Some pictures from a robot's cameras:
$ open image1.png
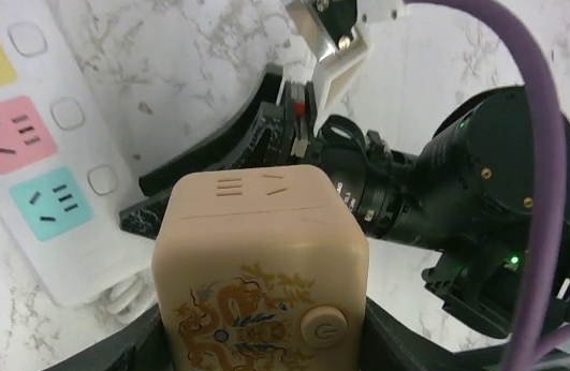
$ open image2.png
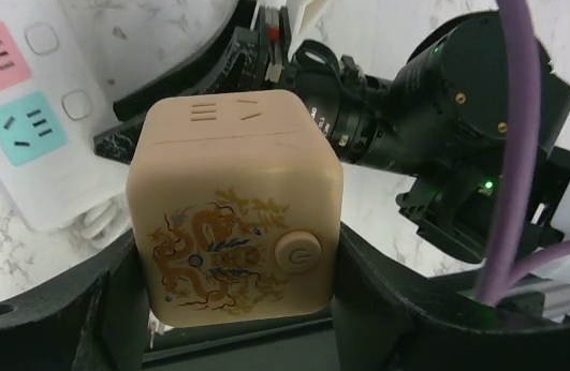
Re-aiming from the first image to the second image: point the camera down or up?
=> Down
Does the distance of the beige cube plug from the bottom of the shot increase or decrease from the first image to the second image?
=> Increase
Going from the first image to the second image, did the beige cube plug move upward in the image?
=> Yes
